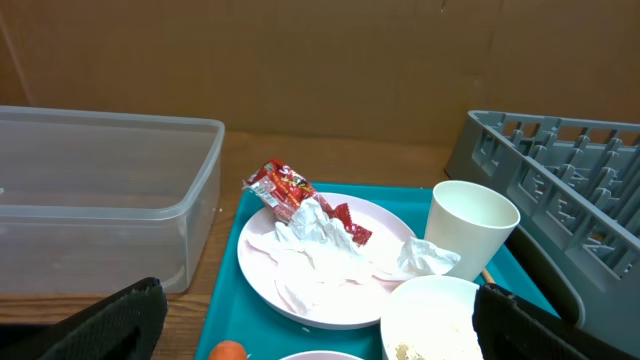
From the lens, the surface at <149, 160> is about 387 millimeters away.
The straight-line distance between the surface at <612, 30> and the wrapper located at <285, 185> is 629 millimeters.
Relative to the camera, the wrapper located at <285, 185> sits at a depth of 347 millimeters.
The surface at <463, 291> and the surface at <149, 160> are 363 millimeters apart.
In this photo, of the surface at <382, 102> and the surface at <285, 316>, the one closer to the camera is the surface at <285, 316>.
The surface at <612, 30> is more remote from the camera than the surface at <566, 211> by 225 millimeters.
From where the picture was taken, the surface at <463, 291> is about 262 millimeters away.
